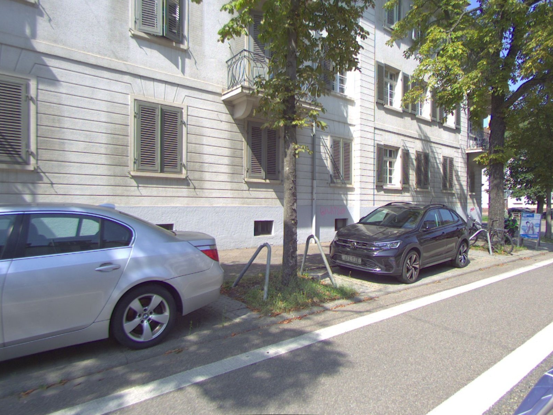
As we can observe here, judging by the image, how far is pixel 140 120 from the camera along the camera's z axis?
847 centimetres

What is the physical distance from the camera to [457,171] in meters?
18.4

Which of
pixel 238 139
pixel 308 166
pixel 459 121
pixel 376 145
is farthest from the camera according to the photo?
pixel 459 121

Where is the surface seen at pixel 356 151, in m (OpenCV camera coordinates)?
(3.17, -2.11, 13.46)

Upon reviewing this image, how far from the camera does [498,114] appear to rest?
11.3 m

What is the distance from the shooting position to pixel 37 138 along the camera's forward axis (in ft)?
23.7

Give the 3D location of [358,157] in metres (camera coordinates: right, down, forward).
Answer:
(3.23, -1.91, 13.41)

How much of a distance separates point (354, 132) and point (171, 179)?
7672 mm

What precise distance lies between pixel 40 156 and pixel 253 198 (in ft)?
17.9

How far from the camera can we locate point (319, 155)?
12.3 metres

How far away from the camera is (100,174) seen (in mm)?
7994

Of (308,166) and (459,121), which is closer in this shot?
(308,166)

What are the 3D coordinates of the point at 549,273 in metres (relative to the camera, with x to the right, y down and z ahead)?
(6.18, 1.43, 7.69)

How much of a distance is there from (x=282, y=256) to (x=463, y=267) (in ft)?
14.5

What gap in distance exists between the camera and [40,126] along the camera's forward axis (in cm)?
729

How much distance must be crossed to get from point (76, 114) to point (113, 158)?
3.81ft

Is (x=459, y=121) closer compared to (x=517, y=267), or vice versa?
(x=517, y=267)

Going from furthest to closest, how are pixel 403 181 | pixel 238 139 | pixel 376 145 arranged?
1. pixel 403 181
2. pixel 376 145
3. pixel 238 139

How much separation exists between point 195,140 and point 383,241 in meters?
5.66

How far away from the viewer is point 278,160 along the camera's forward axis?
1116 cm

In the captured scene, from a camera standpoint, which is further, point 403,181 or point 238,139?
point 403,181

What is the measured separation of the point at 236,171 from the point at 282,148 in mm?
1913

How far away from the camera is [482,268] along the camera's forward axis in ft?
27.4
